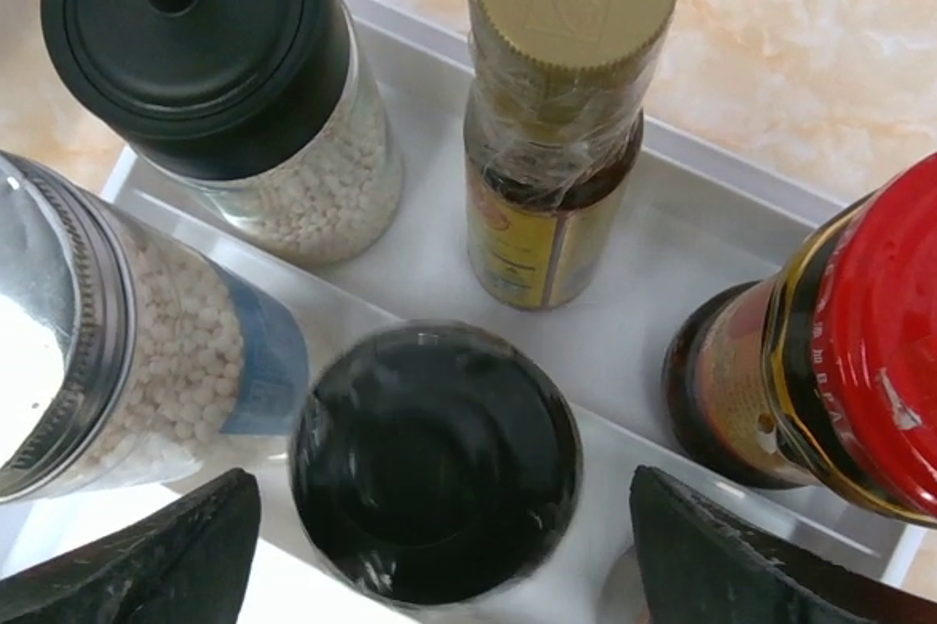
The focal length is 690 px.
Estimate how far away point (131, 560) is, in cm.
9.2
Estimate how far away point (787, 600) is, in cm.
8.1
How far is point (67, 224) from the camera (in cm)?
10.1
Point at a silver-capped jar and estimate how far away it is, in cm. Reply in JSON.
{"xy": [32, 358], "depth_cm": 9.8}
